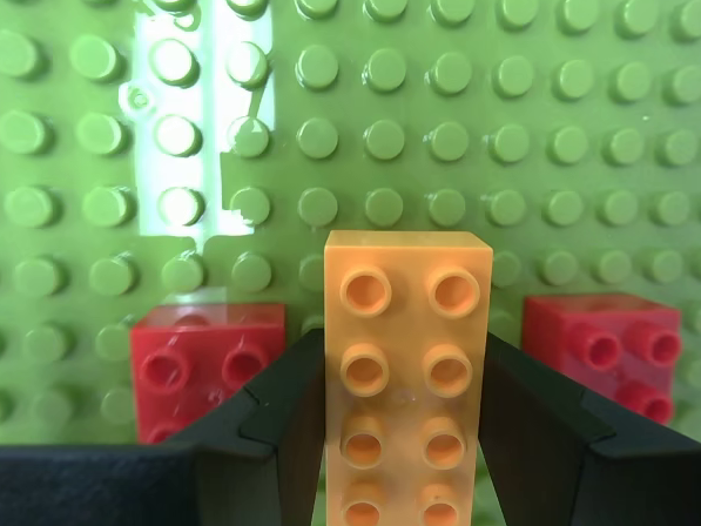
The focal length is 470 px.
### Please tell me the depth of point (147, 45) as seen from the camera.
10.5 cm.

### Point (295, 296) — depth?
11.9 cm.

### point (289, 512) or point (268, 268) nearer to camera
Point (289, 512).

### How much distance separates the camera from point (538, 416)?
7.0 cm.

### Tell me how far into the scene point (314, 72) sits, measured from the camera.
10.8 cm.

### Is it more than 22 cm from the camera to point (352, 494)?
No.

### How far is point (147, 45) away from point (289, 512)?
10.1 cm.

